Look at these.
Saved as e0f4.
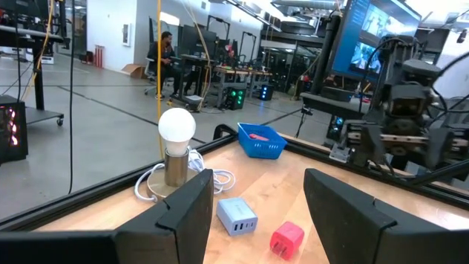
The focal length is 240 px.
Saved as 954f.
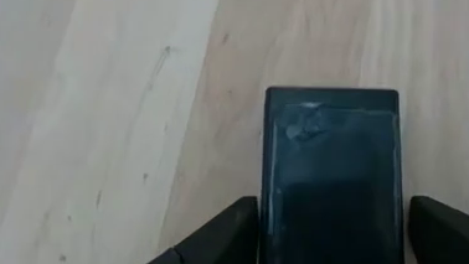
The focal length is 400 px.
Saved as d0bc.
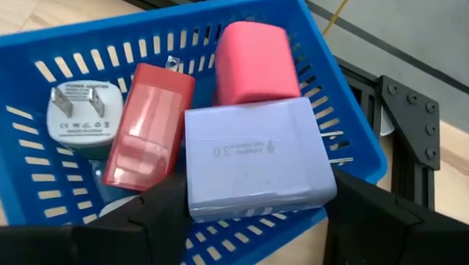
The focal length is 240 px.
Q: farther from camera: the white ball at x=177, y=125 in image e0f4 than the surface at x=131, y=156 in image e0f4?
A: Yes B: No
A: B
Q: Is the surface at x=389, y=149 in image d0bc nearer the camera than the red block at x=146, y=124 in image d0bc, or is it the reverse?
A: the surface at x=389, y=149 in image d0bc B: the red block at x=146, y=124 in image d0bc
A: B
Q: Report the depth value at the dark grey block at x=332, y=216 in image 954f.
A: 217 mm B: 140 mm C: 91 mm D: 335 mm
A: C
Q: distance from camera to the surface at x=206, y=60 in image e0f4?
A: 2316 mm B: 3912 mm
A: B
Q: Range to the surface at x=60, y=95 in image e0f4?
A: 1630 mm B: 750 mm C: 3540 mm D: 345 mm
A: C
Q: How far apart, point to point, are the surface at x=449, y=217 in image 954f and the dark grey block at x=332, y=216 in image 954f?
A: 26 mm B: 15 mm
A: A
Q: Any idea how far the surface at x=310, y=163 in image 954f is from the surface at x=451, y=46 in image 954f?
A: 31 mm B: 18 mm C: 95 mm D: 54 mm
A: D
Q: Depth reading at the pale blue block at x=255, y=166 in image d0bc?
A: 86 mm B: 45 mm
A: A
